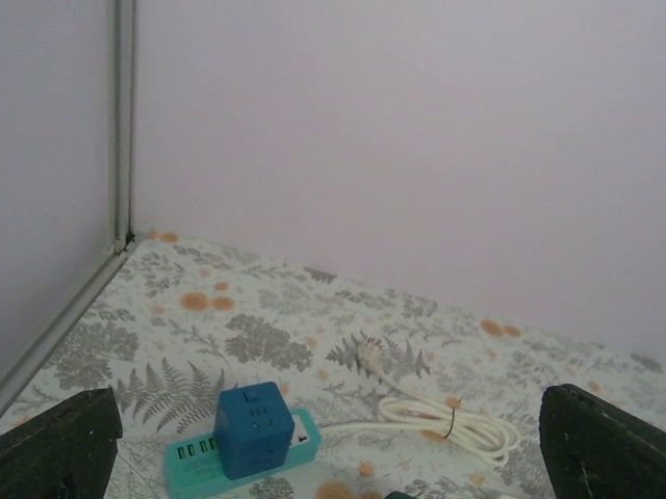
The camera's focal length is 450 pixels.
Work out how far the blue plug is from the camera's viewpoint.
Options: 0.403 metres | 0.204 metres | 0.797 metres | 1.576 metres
0.403 metres
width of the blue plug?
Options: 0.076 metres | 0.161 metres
0.076 metres
